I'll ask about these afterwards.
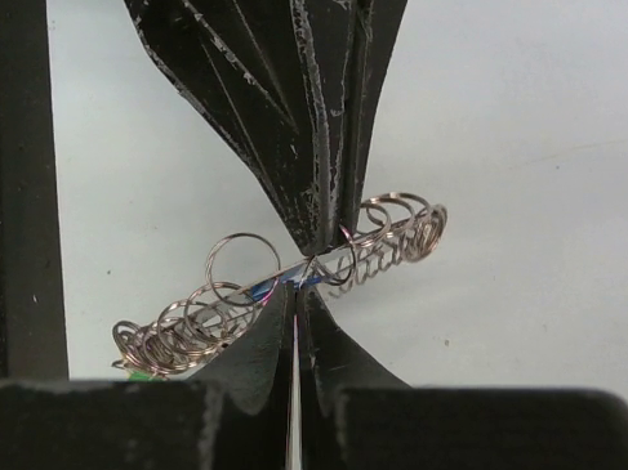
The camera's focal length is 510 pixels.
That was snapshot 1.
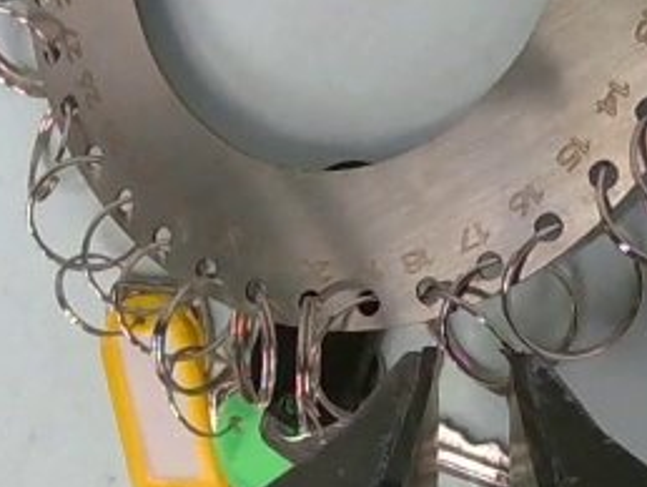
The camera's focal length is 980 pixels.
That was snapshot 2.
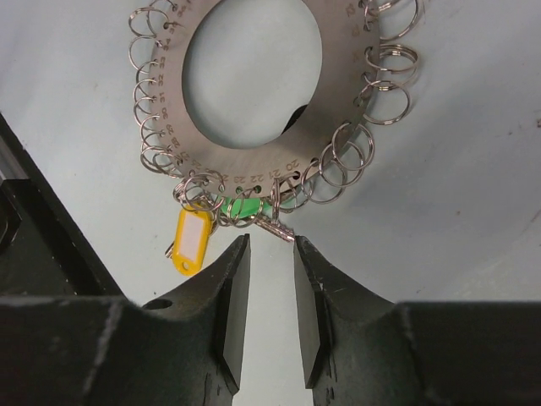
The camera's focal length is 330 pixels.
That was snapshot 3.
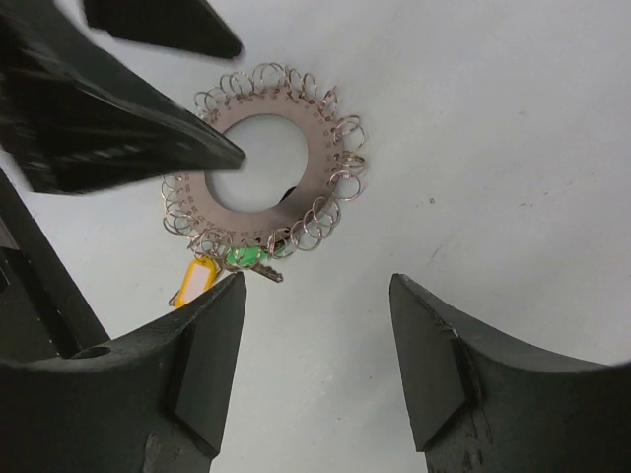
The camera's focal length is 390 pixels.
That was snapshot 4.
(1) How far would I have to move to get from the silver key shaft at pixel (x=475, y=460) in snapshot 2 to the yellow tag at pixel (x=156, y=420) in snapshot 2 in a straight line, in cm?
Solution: Roughly 7.1 centimetres in a straight line.
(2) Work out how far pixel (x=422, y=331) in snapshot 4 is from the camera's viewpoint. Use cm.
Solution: Roughly 10.6 centimetres.
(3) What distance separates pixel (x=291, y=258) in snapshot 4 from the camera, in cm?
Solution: Pixel (x=291, y=258) in snapshot 4 sits about 28.7 centimetres away.
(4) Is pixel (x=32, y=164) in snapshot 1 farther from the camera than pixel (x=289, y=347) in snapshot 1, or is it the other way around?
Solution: The more distant is pixel (x=32, y=164) in snapshot 1.
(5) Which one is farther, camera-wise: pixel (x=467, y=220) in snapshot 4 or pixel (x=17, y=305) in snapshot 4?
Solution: I think pixel (x=17, y=305) in snapshot 4.
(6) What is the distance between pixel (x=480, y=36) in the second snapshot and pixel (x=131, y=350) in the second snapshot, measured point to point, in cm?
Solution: I get 9.6 centimetres.
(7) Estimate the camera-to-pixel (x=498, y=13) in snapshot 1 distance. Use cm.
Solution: Its depth is about 48.5 centimetres.
